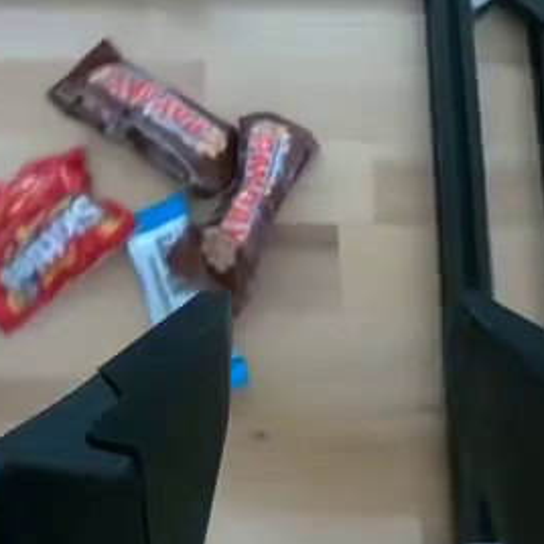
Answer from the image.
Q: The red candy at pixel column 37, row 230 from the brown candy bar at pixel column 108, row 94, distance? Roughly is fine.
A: 7 cm
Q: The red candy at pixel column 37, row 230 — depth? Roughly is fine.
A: 31 cm
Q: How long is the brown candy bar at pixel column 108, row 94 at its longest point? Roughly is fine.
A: 10 cm
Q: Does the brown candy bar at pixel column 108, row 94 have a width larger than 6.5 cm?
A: No
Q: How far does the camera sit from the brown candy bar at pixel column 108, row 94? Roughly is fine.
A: 32 cm
